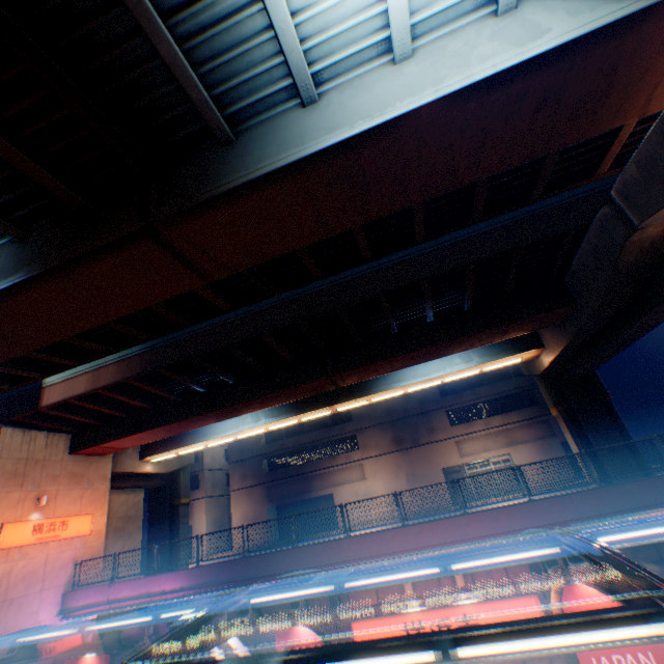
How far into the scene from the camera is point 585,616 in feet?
11.7

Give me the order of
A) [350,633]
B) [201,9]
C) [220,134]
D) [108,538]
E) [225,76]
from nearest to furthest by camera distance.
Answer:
[201,9]
[225,76]
[220,134]
[350,633]
[108,538]

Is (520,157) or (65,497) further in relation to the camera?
(65,497)

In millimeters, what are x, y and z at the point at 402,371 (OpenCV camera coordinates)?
(4351, 2481, 20625)

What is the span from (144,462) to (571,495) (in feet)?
84.5

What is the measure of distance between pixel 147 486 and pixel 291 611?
72.7 feet

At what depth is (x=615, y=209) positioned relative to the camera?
34.6 ft

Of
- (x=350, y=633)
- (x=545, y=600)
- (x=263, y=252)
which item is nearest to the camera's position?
(x=263, y=252)

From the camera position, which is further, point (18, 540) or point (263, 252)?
point (18, 540)

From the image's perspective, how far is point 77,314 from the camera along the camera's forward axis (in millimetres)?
8250

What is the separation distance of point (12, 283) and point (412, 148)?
852cm

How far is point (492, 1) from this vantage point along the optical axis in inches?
221

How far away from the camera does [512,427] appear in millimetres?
31891

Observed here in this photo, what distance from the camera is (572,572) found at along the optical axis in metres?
6.54

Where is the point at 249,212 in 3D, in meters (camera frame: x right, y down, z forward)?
(-1.62, -2.35, 6.51)

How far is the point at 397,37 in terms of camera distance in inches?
216

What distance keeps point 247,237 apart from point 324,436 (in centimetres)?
3267

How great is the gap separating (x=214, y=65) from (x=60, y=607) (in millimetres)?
24160

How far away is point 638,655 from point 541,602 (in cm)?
262

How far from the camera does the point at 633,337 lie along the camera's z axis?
15.1m

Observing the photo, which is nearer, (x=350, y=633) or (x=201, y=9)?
(x=201, y=9)

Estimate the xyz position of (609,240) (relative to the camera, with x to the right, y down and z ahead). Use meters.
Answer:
(9.13, -3.02, 10.92)

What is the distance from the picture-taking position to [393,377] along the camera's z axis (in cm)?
2066
